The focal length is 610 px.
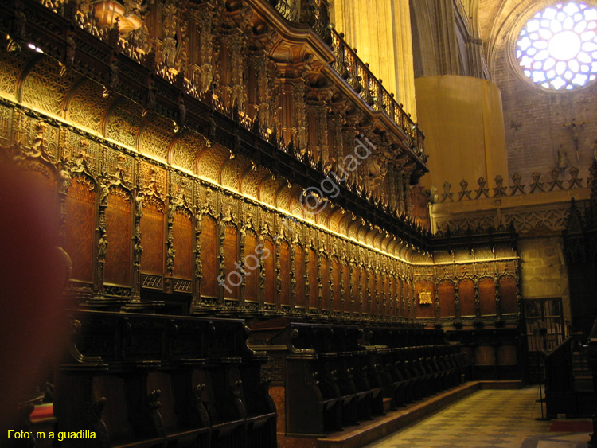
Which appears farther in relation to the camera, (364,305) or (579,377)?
(364,305)

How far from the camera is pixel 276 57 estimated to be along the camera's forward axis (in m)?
12.8

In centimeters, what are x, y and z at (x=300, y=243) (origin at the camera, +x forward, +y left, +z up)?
(1212, -4, -38)

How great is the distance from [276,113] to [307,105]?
2212 mm

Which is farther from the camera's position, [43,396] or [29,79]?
[29,79]

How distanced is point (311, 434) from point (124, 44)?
4.88 metres

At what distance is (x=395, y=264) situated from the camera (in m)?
18.2

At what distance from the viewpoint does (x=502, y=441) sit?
23.1ft

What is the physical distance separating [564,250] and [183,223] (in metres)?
13.8

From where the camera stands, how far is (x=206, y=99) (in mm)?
8445

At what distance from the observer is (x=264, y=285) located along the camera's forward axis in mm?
10531

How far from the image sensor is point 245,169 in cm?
981

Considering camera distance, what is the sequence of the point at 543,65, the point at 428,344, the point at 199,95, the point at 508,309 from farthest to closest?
the point at 543,65 → the point at 508,309 → the point at 428,344 → the point at 199,95

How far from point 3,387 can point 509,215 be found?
1937 cm

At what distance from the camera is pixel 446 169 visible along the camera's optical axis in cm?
2516

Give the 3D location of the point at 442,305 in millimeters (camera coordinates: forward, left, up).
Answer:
(19438, -4610, -2631)

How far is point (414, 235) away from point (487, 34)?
25599 millimetres

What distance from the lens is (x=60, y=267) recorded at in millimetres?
5465

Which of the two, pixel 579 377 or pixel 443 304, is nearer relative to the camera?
pixel 579 377

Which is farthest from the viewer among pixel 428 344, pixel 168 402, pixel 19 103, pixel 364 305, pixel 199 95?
pixel 364 305

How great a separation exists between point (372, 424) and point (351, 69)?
37.1ft

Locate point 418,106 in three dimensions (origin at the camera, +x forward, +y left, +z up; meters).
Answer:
(25.92, -5.13, 5.04)

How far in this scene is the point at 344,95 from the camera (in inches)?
601
